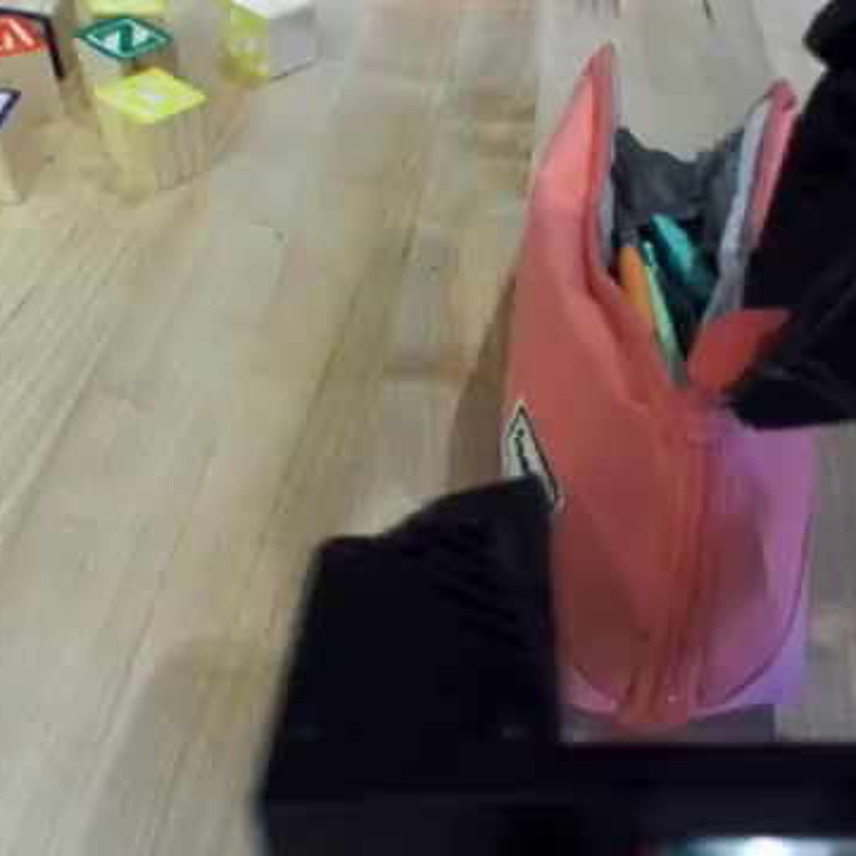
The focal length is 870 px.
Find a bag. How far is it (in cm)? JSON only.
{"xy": [681, 486], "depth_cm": 18.0}
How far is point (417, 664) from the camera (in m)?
0.14
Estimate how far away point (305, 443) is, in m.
0.28
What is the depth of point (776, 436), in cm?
20.2
